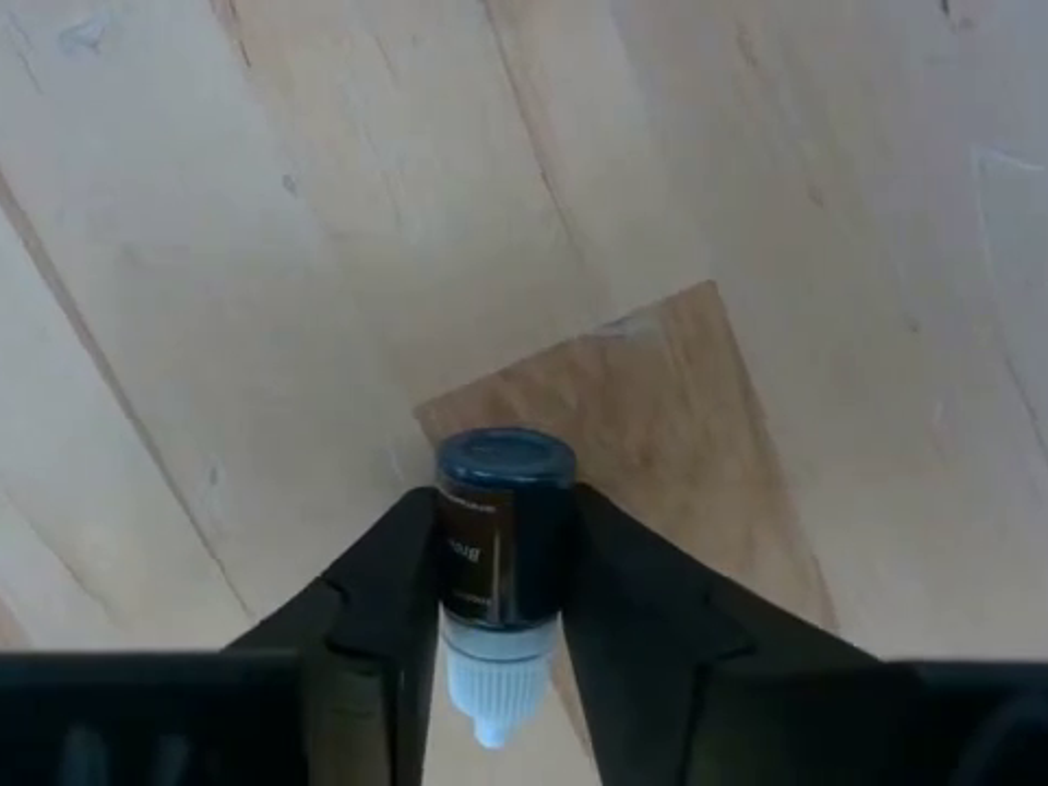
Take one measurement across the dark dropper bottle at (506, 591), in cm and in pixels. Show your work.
Physical size ≈ 4.5 cm
Edges: (506, 429), (506, 736)
Size in pixels = 736 - 429 = 307 px
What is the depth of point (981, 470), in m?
0.093
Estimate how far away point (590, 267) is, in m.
0.092
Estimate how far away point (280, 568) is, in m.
0.115
